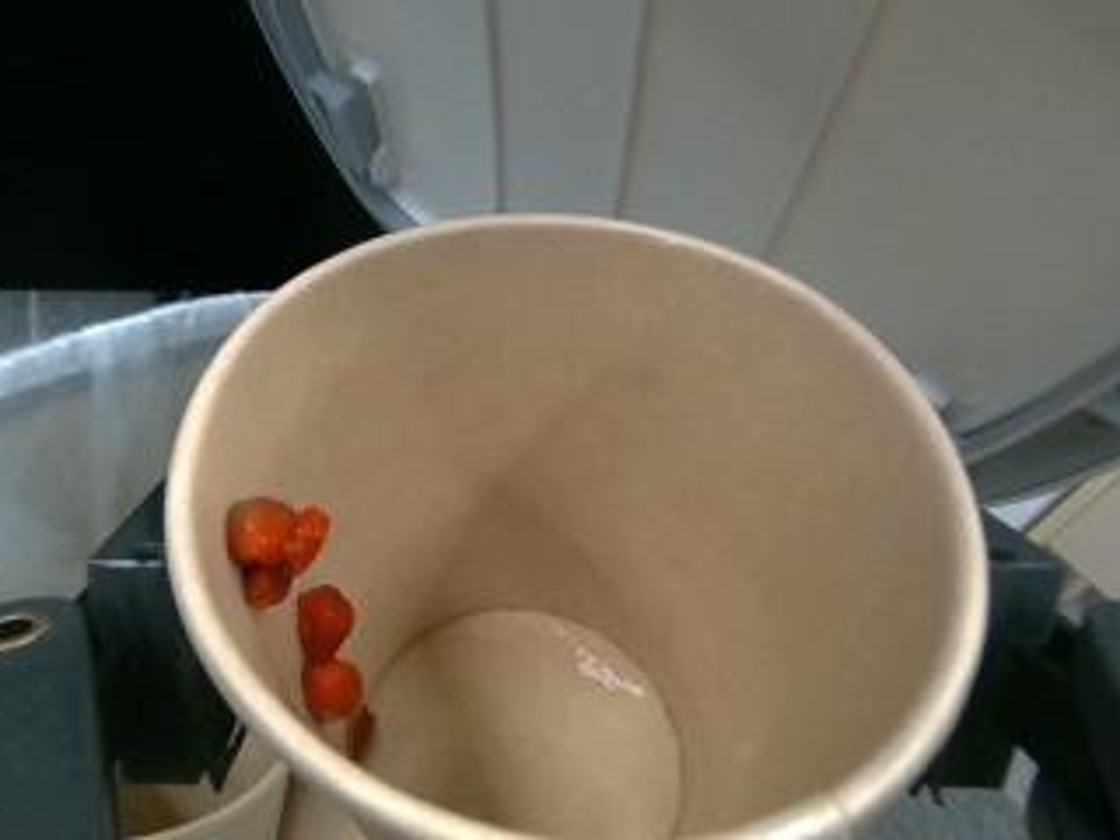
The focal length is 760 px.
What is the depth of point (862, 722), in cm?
6.9
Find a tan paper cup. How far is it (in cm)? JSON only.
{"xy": [617, 449], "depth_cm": 12.4}
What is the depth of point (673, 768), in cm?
13.0
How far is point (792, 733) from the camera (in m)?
0.083
